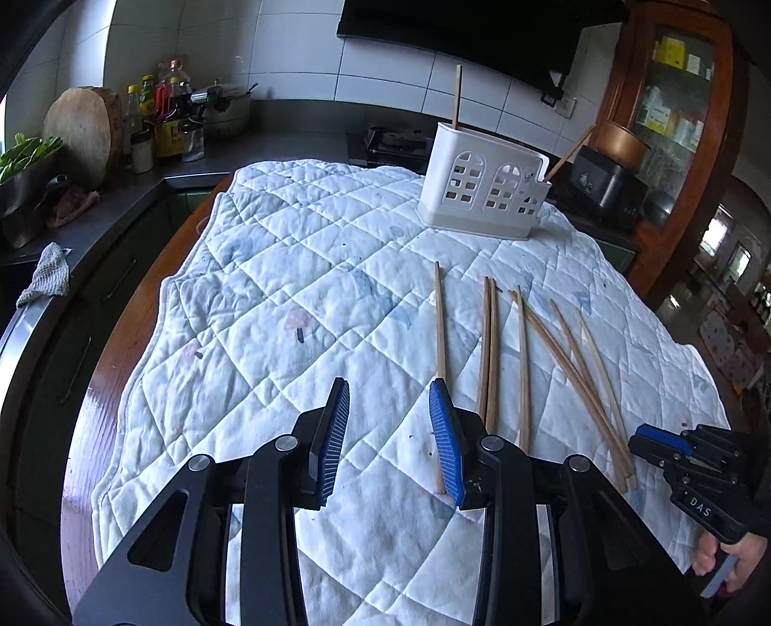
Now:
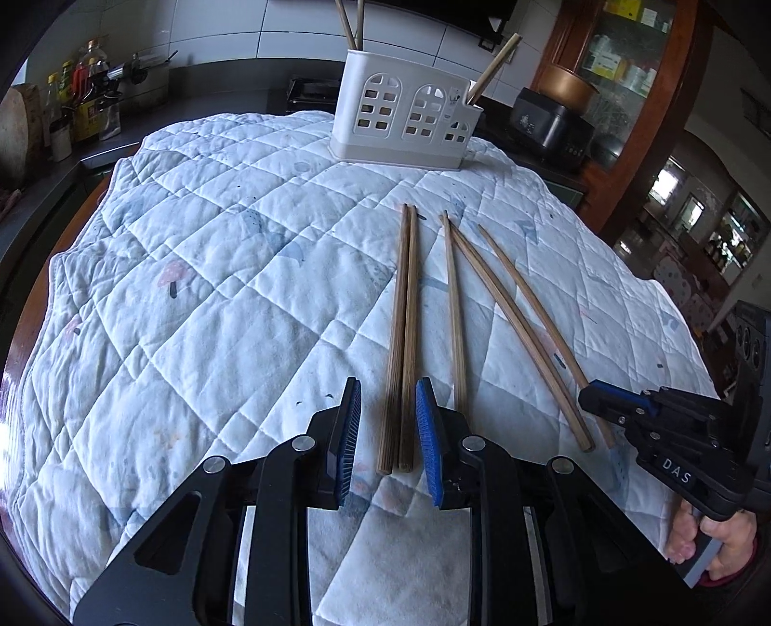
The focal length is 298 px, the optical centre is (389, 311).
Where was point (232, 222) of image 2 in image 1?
[345, 280]
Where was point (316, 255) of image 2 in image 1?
[420, 321]
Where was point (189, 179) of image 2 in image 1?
[294, 228]
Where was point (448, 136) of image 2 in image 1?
[521, 209]
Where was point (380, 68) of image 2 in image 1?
[468, 146]
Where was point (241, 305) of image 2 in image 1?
[363, 356]
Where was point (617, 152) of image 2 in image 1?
[668, 210]
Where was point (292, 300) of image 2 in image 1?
[404, 357]
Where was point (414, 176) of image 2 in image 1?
[490, 246]
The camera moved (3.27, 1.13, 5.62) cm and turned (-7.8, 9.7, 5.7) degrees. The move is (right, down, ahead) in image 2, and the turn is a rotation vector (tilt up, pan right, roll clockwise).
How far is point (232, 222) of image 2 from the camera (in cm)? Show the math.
Same point in image 1: (345, 280)
Lens distortion: too large to triangulate
Depth by eye ≈ 20.8 cm
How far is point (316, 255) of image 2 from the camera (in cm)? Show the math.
Same point in image 1: (420, 321)
Lens distortion: small
Without the rotation = (420, 321) rotated by (7.8, -9.7, -5.7) degrees = (368, 280)
Parallax in x = 368 − 316 = 52 px
Pixels from centre = 368 − 389 = -21 px
Depth = (focal length × move right − pixels from centre × move ahead) ÷ parallax = (298 × 3.27 − (-21) × 5.62) ÷ 52 = (974.46 − (-118.02)) ÷ 52 = 1092.48 ÷ 52 = 21.0 cm
